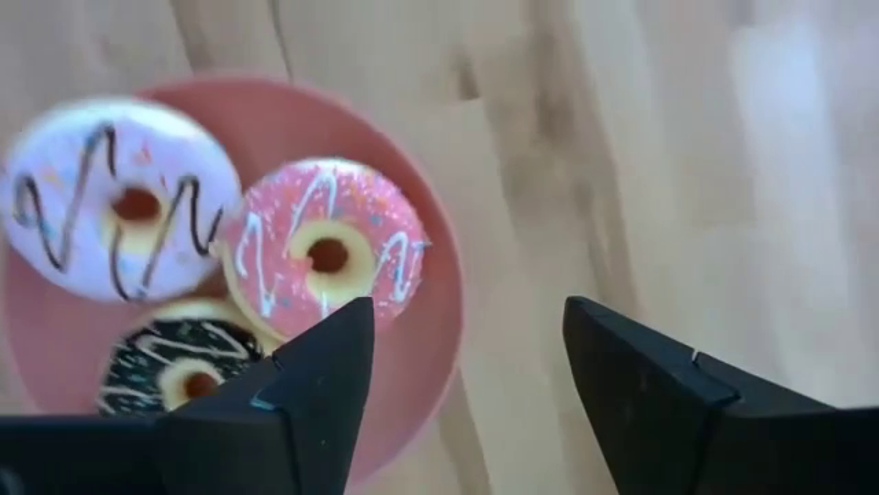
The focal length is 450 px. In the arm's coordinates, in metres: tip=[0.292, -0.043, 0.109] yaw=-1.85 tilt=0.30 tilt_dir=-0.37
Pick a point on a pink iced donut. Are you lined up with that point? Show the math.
Pink iced donut: at (327, 246)
Where the gripper would land: (453, 274)
Gap right in the image ≈ -0.055 m
Gap up in the image ≈ 0.013 m
Image right, in the arm's axes = (cos(yaw), sin(yaw)) = (cos(-1.85), sin(-1.85)) = (-0.276, -0.961)
Image up, in the arm's axes = (-sin(yaw), cos(yaw)) = (0.961, -0.276)
Move = gap right × image right + gap up × image up = -0.055 × (-0.276, -0.961) + 0.013 × (0.961, -0.276) = (0.028, 0.049) m
Goal = tip + move = (0.292, -0.043) + (0.028, 0.049) = (0.320, 0.006) m
Distance to move = √(0.028² + 0.049²) = 0.056 m
Lined up (within 0.02 m)? 0.056 ≥ 0.02, so no
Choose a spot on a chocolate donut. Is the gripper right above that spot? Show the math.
Chocolate donut: at (175, 363)
Where the gripper would land: (453, 274)
Gap right in the image ≈ -0.122 m
Gap up in the image ≈ -0.037 m
Image right, in the arm's axes = (cos(yaw), sin(yaw)) = (cos(-1.85), sin(-1.85)) = (-0.276, -0.961)
Image up, in the arm's axes = (-sin(yaw), cos(yaw)) = (0.961, -0.276)
Move = gap right × image right + gap up × image up = -0.122 × (-0.276, -0.961) + (-0.037) × (0.961, -0.276) = (-0.002, 0.127) m
Goal = tip + move = (0.292, -0.043) + (-0.002, 0.127) = (0.290, 0.084) m
Distance to move = √((-0.002)² + 0.127²) = 0.127 m
Lined up (within 0.02 m)? 0.127 ≥ 0.02, so no
